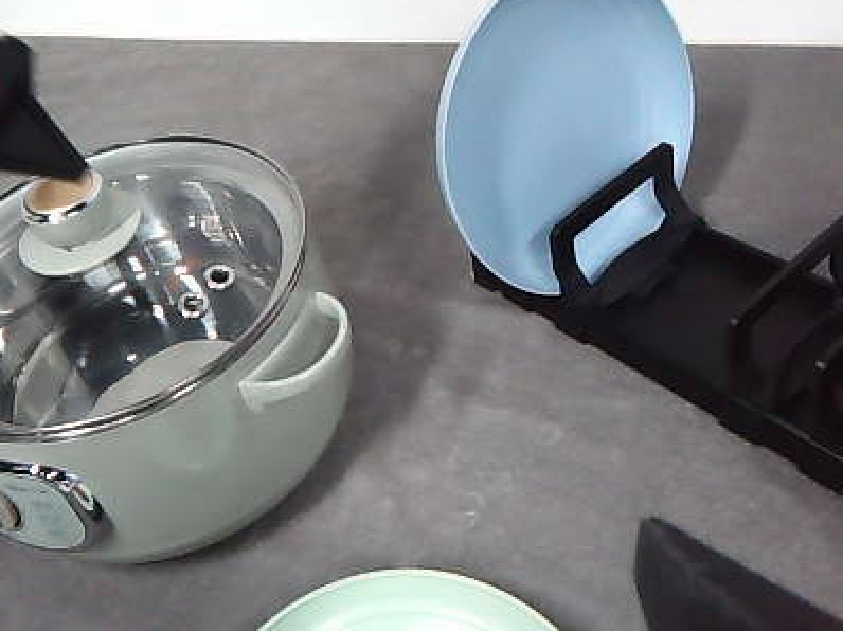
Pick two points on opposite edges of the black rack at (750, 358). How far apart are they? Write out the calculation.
True size ≈ 11.5 cm
Opposite edges: (717, 415), (826, 229)
Size in the image = √((826 - 717)² + (415 - 229)²) = 216 px
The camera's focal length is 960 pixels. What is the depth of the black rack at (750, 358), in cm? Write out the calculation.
Distance from the camera = focal length × true size / size in the image = 960 × 11.5 / 216 = 51.1 cm
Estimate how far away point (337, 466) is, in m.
0.578
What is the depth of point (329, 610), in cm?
49.5
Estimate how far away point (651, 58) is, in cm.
60.5
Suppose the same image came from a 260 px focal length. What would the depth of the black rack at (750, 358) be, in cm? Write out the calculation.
Distance from the camera = focal length × true size / size in the image = 260 × 11.5 / 216 = 13.8 cm
